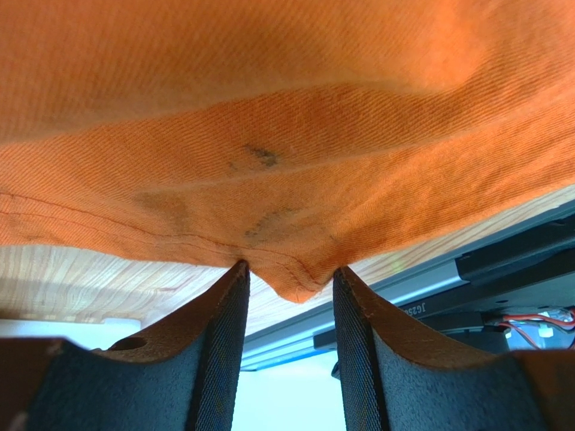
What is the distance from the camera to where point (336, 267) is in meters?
0.143

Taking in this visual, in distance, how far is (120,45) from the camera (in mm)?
61

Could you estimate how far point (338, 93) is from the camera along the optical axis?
7.9 cm

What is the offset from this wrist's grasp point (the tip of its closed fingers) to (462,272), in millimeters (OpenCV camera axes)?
(83, 7, 35)

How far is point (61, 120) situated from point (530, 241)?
16.8 centimetres

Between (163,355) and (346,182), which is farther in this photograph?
(346,182)

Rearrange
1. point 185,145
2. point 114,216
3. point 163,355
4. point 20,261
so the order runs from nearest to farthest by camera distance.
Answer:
point 163,355 → point 185,145 → point 114,216 → point 20,261

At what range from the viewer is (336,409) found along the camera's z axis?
0.511m

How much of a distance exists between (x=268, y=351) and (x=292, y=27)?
326 millimetres

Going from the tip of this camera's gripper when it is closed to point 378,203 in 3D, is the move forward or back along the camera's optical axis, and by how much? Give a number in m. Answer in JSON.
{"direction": "back", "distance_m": 0.034}

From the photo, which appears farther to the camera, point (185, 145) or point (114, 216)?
point (114, 216)

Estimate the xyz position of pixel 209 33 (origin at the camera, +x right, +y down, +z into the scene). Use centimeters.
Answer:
(-1.2, -2.8, 6.1)

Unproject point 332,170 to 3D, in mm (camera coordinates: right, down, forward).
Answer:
(11, -11, 99)

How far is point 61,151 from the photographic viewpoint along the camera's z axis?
0.084m

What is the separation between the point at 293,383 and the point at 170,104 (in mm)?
482

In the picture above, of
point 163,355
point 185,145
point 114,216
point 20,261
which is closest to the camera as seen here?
point 163,355

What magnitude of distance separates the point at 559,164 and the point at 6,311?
23.2 cm

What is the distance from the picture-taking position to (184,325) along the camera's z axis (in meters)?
0.084

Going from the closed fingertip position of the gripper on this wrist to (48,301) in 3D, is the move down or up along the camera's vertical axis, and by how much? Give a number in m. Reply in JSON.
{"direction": "down", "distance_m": 0.020}

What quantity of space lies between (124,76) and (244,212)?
0.182ft

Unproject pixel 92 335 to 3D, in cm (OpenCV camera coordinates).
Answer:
(-10.1, 6.2, 20.1)

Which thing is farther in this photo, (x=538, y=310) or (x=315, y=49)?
(x=538, y=310)

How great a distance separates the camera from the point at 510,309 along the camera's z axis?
20.9 cm

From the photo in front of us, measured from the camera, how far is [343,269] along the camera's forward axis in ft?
0.432

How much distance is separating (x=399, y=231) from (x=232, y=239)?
0.054 meters

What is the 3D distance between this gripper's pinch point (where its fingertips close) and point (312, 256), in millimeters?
14

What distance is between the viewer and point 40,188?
0.309ft
